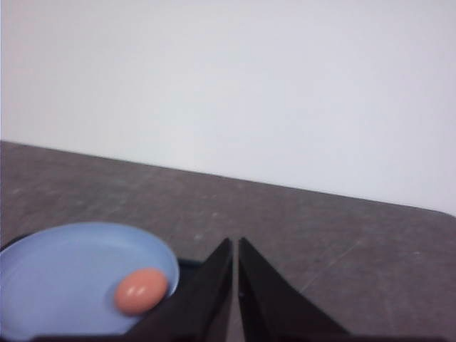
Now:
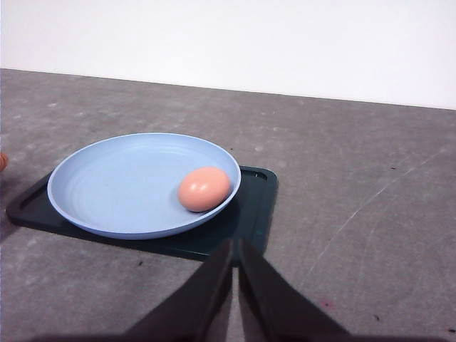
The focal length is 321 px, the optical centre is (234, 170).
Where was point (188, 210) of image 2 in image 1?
[124, 314]
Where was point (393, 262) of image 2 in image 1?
out of view
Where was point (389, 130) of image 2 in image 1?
[314, 219]
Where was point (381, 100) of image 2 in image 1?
[309, 187]
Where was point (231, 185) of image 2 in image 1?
[168, 287]
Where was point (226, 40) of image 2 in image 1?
[174, 125]
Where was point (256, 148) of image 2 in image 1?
[196, 236]
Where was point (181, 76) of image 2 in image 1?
[126, 152]
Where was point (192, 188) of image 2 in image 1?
[129, 292]
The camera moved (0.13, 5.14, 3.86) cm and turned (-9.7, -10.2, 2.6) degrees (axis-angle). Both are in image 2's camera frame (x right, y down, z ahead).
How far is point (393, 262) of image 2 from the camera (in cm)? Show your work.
In image 1: out of view, so can't triangulate
Depth ≈ 29.4 cm
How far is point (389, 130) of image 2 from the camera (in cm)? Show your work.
In image 1: (314, 219)
Lens distortion: small
Without the rotation = (314, 219) rotated by (9.7, 10.2, -2.6) degrees = (378, 160)
Shift in y = 160 - 130 = 30 px
Pixels from centre = 160 - 170 = -10 px
Depth = (focal length × move down - pixels from centre × move ahead) / shift = (321 × 5.14 - (-10) × 3.86) / 30 = (1649.94 - (-38.6)) / 30 = 1688.54 / 30 = 56.3 cm
